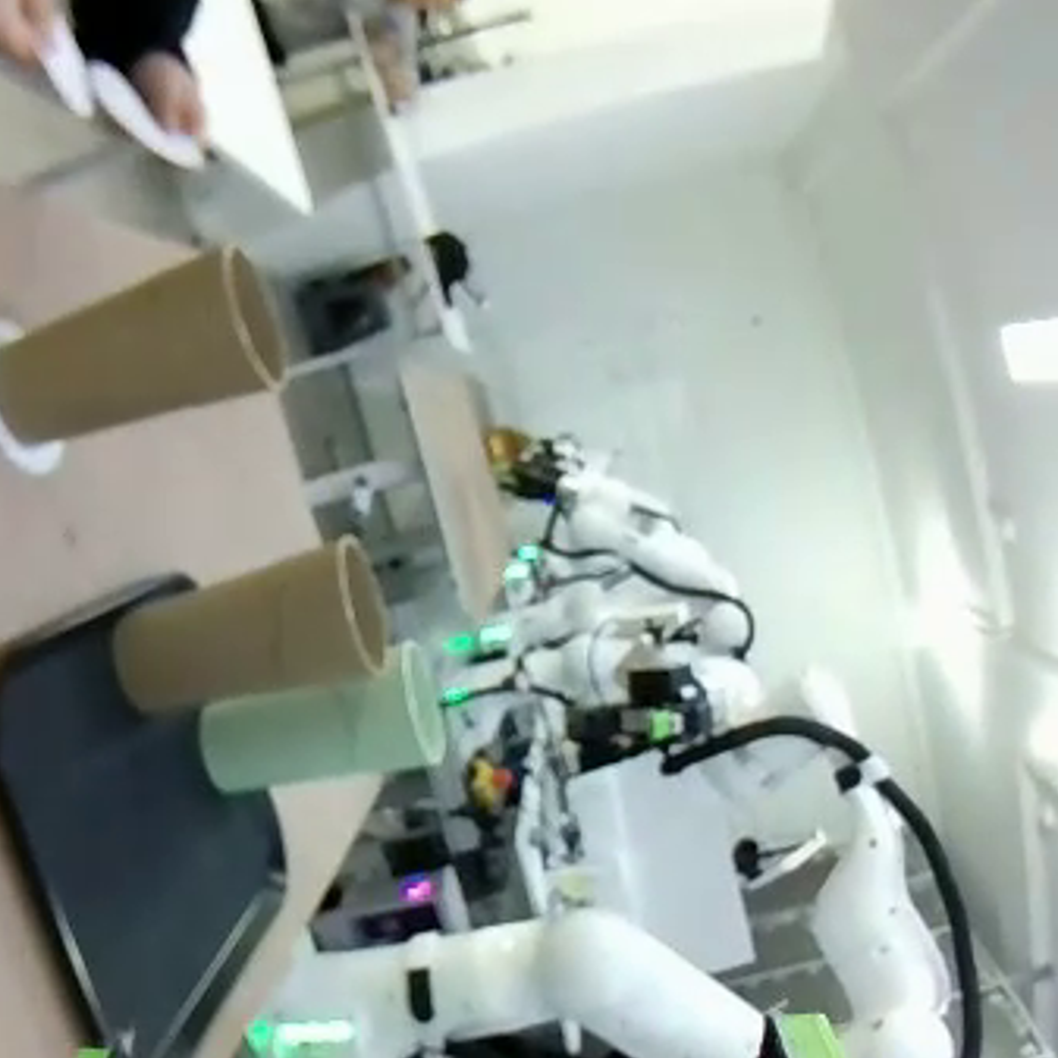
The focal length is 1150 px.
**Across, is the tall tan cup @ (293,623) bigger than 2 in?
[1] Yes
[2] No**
[1] Yes

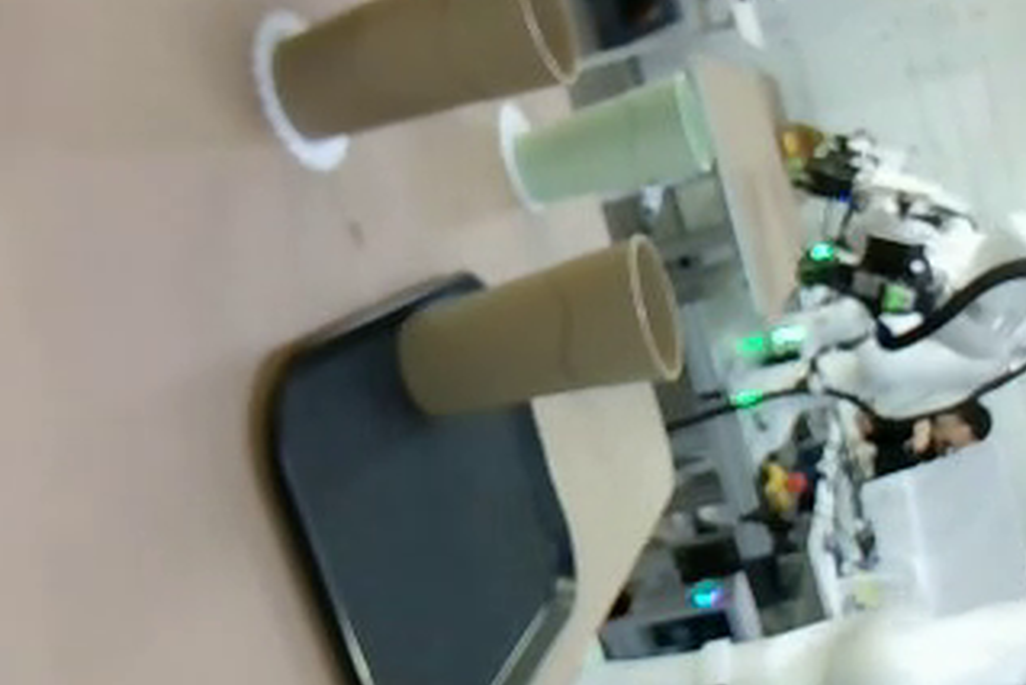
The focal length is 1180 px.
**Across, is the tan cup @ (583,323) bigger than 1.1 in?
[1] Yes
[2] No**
[1] Yes

